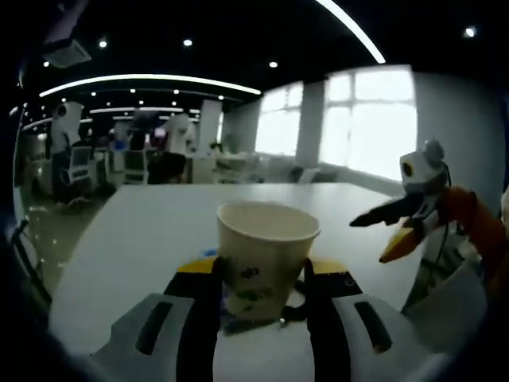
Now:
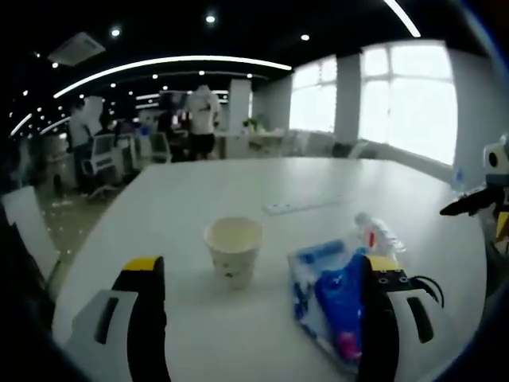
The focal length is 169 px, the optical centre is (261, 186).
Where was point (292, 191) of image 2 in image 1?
hidden
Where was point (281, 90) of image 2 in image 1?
[249, 113]
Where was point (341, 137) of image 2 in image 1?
[302, 160]
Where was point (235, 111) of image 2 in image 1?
[205, 131]
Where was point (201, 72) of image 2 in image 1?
[176, 91]
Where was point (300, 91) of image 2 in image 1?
[267, 115]
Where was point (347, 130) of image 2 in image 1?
[308, 154]
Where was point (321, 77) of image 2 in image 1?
[287, 102]
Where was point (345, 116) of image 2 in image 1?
[307, 141]
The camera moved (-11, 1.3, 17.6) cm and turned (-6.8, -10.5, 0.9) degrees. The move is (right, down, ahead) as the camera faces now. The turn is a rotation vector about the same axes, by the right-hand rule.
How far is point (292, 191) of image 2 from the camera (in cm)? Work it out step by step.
Match in image 1: hidden, so can't triangulate
Estimated depth ≈ 53.6 cm
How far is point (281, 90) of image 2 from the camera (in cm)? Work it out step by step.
Match in image 1: (249, 113)
Lens distortion: too large to triangulate
Estimated depth ≈ 450.8 cm
